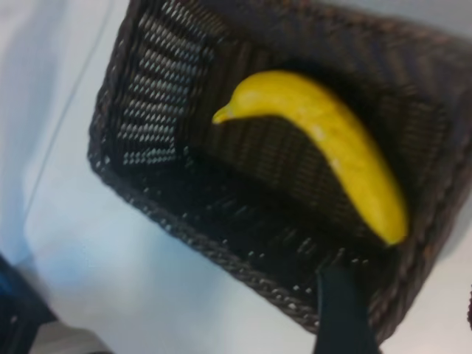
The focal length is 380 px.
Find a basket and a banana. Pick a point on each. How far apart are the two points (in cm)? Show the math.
Basket: at (243, 191), depth ≈ 37.1 cm
Banana: at (287, 95), depth ≈ 31.7 cm
Gap across the image ≈ 9.1 cm
Depth gap = 37.1 − 31.7 = 5.4 cm
Total distance = √(gap across the image² + depth gap²) = √(9.1² + 5.4²) = 10.6 cm
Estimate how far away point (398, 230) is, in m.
0.277
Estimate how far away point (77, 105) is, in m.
0.542
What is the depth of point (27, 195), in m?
0.576
